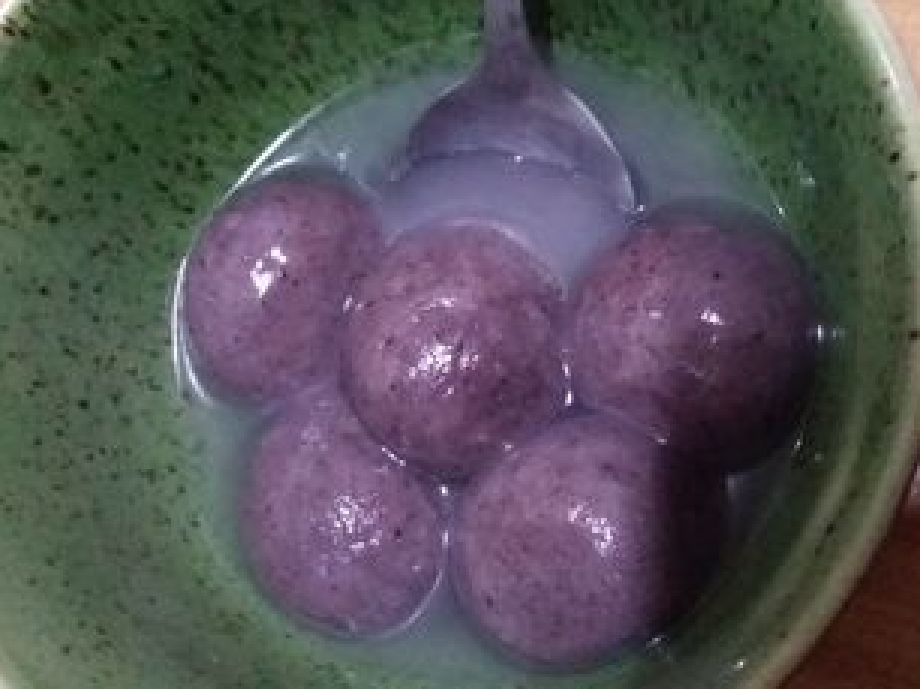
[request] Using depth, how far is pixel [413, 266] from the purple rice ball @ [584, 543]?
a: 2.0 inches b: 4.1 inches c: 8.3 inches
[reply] a: 2.0 inches
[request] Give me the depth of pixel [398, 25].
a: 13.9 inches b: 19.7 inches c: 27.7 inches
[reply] a: 13.9 inches
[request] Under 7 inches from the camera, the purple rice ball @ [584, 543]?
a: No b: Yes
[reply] a: No
